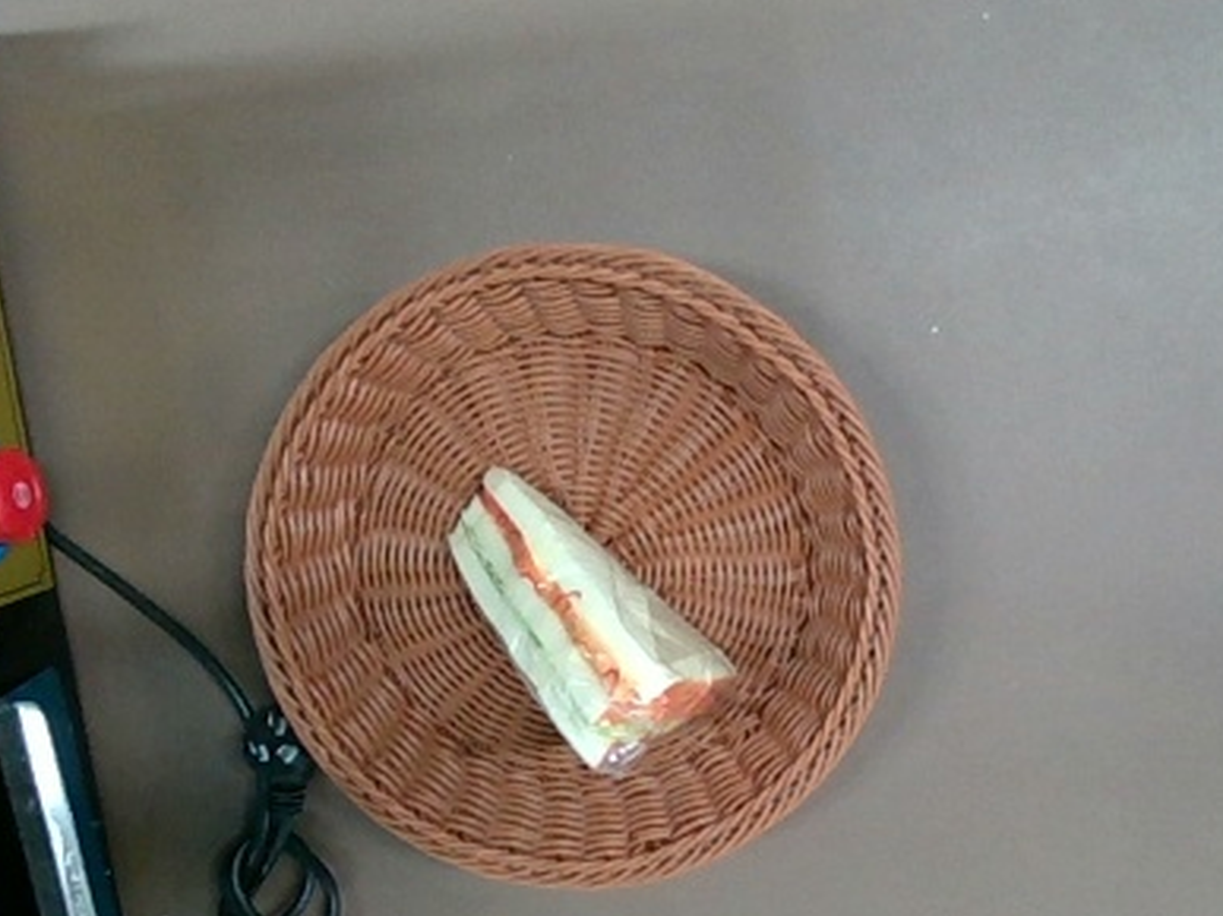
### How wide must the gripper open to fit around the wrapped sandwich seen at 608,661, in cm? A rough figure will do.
6 cm

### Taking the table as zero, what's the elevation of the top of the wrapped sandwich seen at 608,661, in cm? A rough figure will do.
13 cm

